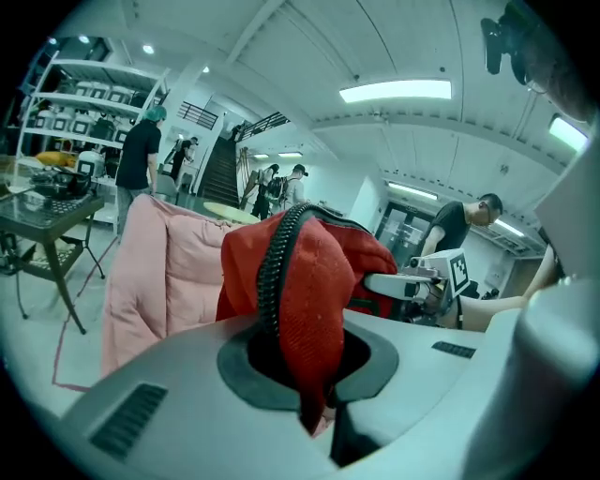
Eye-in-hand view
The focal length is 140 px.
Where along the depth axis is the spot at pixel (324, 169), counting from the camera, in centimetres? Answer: Approximately 374.4 cm.
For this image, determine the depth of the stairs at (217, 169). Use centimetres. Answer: 382.4 cm or so.
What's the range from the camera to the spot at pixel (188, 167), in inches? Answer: It's roughly 119.5 in from the lens.
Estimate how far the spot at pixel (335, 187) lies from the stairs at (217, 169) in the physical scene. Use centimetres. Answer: That's roughly 361.1 cm.
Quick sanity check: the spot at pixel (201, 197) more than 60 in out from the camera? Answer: yes
